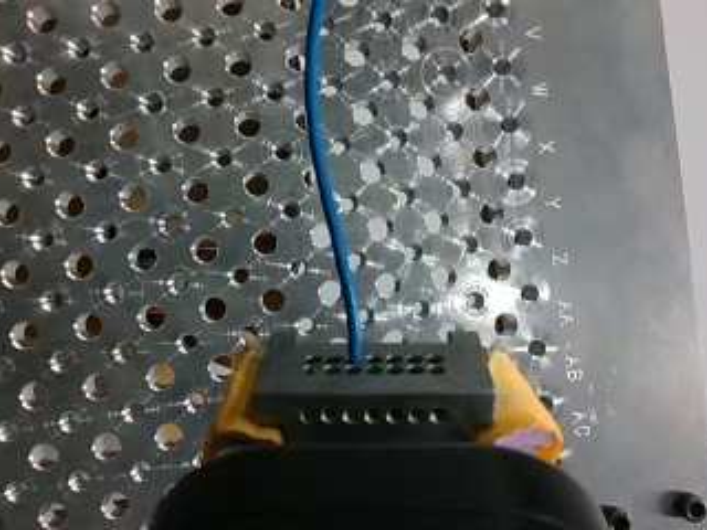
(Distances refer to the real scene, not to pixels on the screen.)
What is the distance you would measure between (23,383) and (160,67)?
0.112 meters

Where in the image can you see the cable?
(325, 177)

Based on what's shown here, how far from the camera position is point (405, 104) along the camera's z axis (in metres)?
0.231

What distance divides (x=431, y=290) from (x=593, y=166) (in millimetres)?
73

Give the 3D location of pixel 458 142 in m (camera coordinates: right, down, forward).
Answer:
(0.037, -0.043, 0.233)

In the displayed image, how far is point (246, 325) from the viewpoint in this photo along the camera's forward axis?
8.86 inches

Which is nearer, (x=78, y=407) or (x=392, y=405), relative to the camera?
(x=392, y=405)

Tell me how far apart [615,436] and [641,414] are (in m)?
0.013

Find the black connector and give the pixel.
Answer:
(372,383)

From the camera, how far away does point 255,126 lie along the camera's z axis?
0.228 metres

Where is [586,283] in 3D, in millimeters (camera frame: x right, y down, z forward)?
(84, 7, 238)

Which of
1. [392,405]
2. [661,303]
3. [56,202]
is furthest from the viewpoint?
[661,303]

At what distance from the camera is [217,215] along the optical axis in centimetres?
22.4

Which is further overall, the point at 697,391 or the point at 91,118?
the point at 697,391

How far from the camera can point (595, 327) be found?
238 mm

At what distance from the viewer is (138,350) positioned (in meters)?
0.221

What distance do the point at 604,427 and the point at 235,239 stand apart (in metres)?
0.147

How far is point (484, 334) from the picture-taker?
0.762 ft

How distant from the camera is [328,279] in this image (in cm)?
22.8
